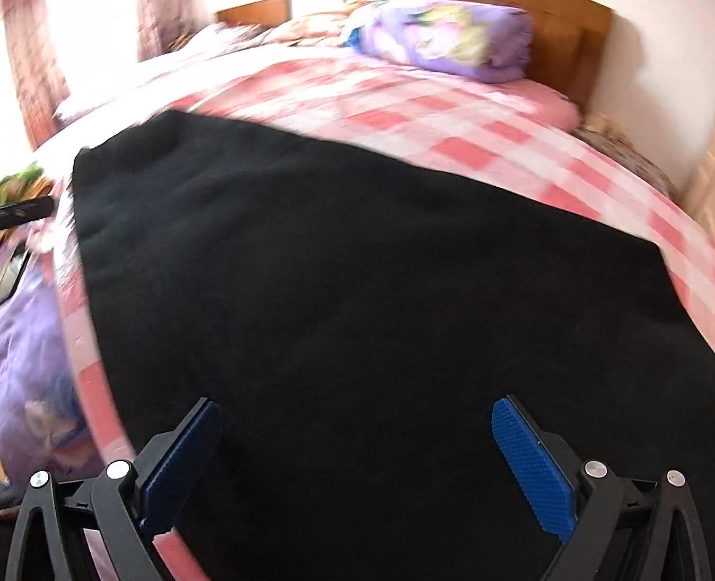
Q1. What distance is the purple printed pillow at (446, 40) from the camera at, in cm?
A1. 87.6 cm.

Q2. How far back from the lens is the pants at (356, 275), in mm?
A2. 173 mm.

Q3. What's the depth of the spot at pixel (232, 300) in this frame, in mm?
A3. 163 mm.

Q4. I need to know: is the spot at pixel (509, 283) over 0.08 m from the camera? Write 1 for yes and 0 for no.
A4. 1

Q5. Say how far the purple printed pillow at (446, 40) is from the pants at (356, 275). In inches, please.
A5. 46.2 in.

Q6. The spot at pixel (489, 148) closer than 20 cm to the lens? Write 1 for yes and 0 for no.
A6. 0

